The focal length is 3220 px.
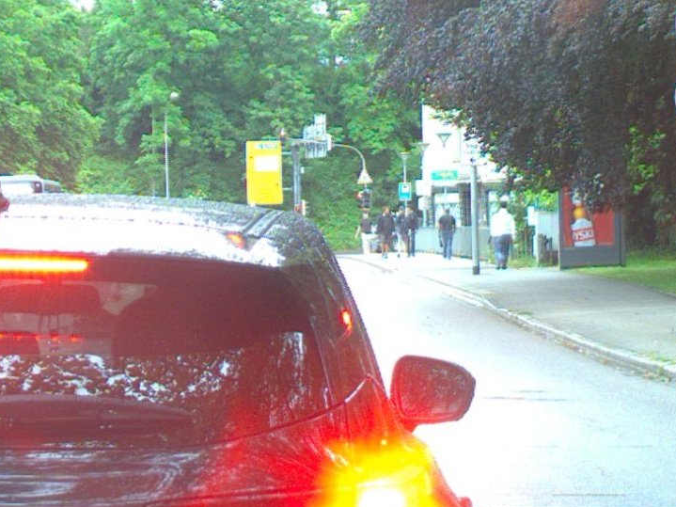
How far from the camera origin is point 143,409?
16.8ft

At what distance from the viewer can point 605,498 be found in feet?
62.4

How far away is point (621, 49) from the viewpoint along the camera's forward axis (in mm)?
54095

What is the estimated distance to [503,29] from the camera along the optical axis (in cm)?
5606

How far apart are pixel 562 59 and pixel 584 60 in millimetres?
3745

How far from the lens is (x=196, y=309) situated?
5178 millimetres

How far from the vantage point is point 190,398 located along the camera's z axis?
5116mm

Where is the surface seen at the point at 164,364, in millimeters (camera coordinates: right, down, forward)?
(-286, 180, 5283)

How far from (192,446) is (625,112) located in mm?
52220

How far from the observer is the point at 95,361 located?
16.7 feet

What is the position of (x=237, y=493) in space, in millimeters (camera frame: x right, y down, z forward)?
(-163, 384, 5198)

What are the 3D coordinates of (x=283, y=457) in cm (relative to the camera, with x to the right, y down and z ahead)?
(-9, 33, 522)

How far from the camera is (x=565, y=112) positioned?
6000cm

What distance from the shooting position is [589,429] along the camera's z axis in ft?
81.9
